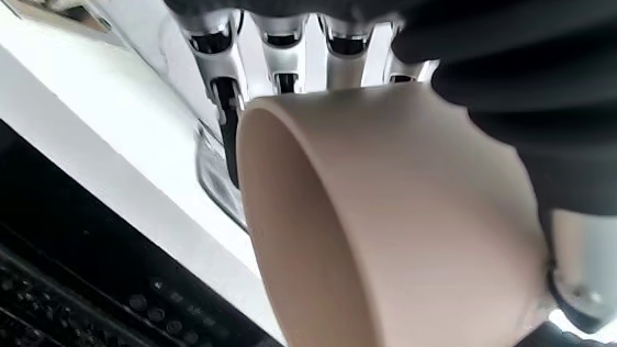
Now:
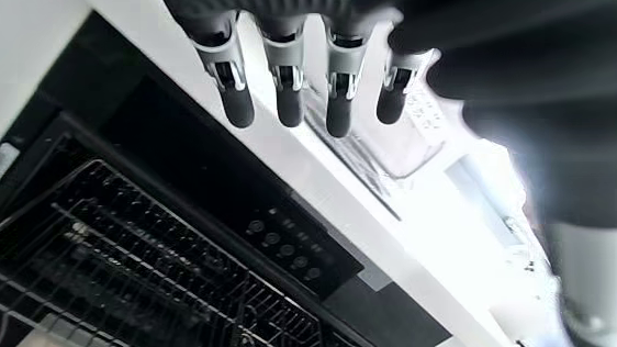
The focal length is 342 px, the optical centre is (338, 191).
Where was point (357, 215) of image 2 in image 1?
[251, 286]
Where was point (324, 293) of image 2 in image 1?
out of view
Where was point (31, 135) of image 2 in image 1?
out of view
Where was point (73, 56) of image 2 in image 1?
out of view
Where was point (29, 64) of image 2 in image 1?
out of view
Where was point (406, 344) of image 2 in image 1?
out of view
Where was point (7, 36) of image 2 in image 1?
out of view
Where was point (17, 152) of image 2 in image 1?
out of view
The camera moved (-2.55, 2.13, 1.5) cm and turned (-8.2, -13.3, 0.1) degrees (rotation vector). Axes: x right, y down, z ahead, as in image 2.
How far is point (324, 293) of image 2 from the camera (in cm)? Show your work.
Match in image 1: out of view, so can't triangulate
Estimated depth ≈ 50.2 cm
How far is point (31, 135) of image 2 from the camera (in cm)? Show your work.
Match in image 1: out of view, so can't triangulate
Estimated depth ≈ 36.0 cm
